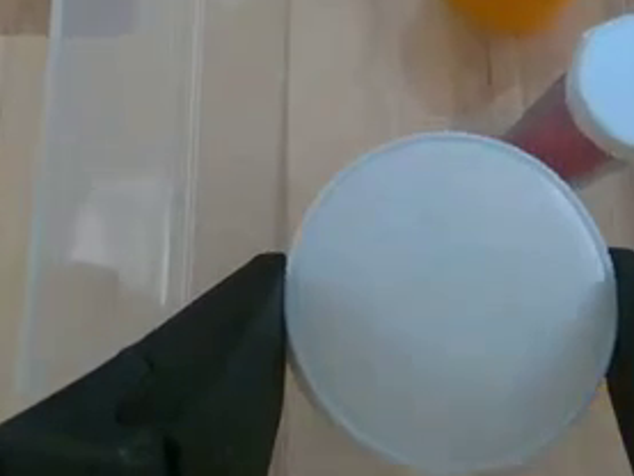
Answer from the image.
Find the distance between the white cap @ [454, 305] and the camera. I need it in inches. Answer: roughly 3.8 inches
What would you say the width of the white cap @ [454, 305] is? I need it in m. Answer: roughly 0.042 meters
